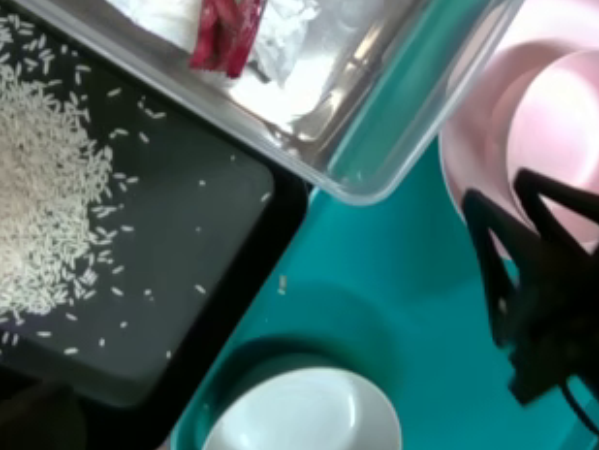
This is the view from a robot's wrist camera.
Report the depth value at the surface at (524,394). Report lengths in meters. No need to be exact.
about 0.28m

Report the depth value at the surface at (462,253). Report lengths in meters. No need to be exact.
about 0.42m

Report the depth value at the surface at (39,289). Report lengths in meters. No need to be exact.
about 0.36m

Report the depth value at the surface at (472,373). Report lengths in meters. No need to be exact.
about 0.44m

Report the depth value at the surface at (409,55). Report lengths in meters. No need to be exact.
about 0.35m

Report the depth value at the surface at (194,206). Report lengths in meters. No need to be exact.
about 0.37m

